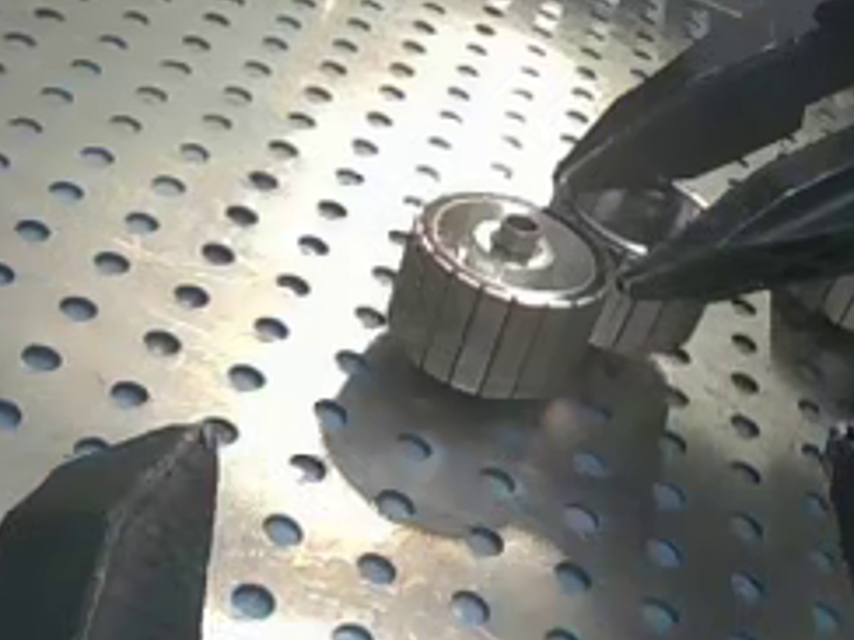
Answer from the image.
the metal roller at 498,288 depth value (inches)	9
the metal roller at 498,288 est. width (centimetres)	3
